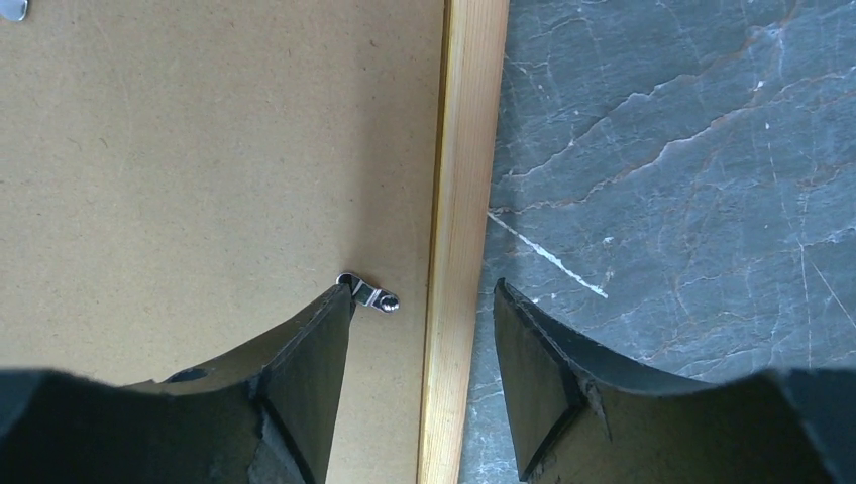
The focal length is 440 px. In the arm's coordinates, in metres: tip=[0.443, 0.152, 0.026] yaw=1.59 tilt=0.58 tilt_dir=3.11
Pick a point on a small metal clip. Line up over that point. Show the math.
Small metal clip: at (376, 297)
Where the gripper would land: (420, 281)
Gap right in the picture ~ -0.017 m
Gap up in the picture ~ -0.009 m
Picture right, in the arm's axes = (cos(yaw), sin(yaw)) = (cos(1.59), sin(1.59)) = (-0.019, 1.000)
Picture up, in the arm's axes = (-sin(yaw), cos(yaw)) = (-1.000, -0.019)
Move = gap right * picture right + gap up * picture up = -0.017 * (-0.019, 1.000) + (-0.009) * (-1.000, -0.019) = (0.009, -0.017) m
New position = tip + move = (0.443, 0.152) + (0.009, -0.017) = (0.452, 0.135) m
Length of the move = sqrt(0.009**2 + (-0.017)**2) = 0.019 m
Lined up to begin with (within 0.02 m)? 0.019 < 0.02, so yes
